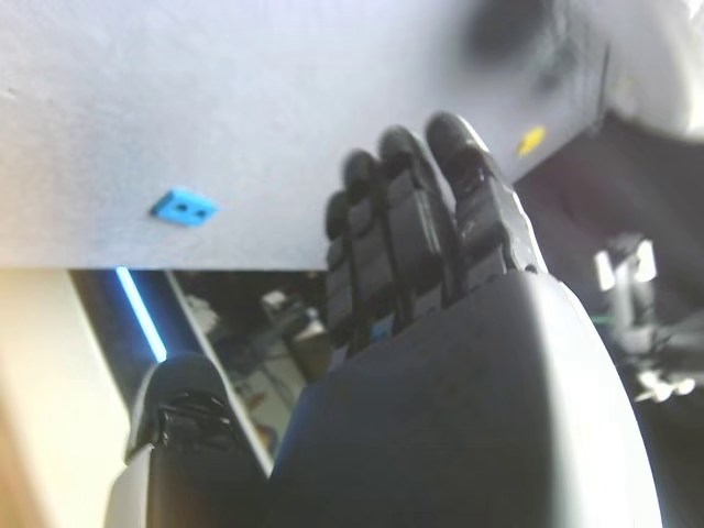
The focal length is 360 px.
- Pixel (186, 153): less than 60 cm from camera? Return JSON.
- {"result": true}
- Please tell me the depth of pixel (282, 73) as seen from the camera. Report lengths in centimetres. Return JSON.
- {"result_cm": 24.4}
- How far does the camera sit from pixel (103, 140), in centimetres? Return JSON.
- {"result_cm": 21.3}
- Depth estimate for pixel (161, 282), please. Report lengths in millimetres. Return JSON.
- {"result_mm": 588}
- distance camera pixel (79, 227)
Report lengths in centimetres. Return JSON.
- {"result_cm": 25.5}
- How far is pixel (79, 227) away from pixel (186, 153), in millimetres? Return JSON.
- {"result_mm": 93}
